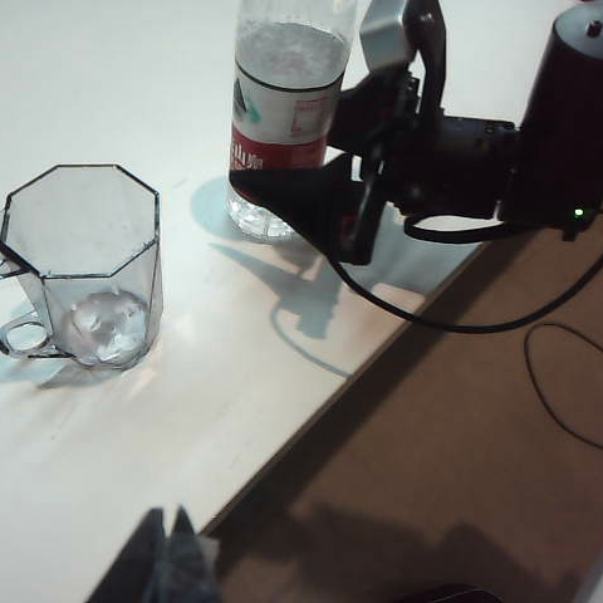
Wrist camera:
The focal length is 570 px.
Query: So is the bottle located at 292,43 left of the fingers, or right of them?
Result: right
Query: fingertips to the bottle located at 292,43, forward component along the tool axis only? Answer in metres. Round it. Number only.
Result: 0.27
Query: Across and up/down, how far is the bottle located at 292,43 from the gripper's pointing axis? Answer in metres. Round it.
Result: right 0.04 and up 0.05
